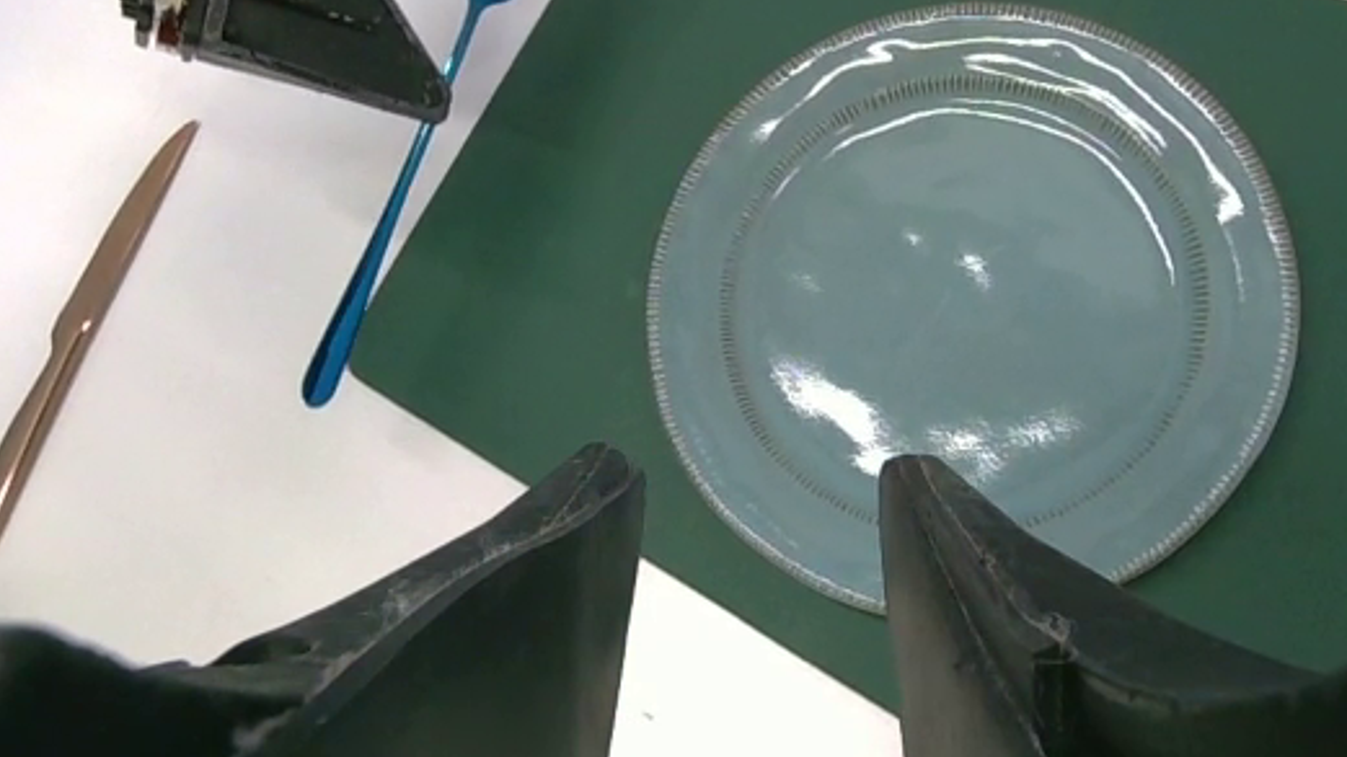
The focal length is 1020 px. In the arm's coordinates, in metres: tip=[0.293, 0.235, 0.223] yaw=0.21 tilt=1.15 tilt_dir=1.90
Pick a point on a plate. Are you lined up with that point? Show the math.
Plate: pixel (988, 288)
Spot straight below the gripper: (922, 554)
Offset right in the picture ≈ 0.028 m
Offset up in the picture ≈ 0.092 m
Picture right, in the arm's axes = (cos(yaw), sin(yaw)) = (cos(0.21), sin(0.21)) = (0.978, 0.208)
Picture up, in the arm's axes = (-sin(yaw), cos(yaw)) = (-0.208, 0.978)
Move = offset right × picture right + offset up × picture up = 0.028 × (0.978, 0.208) + 0.092 × (-0.208, 0.978) = (0.008, 0.096) m
New position = tip + move = (0.293, 0.235) + (0.008, 0.096) = (0.301, 0.331) m
Distance to move = √(0.008² + 0.096²) = 0.096 m
Lined up (within 0.02 m)? 0.096 ≥ 0.02, so no
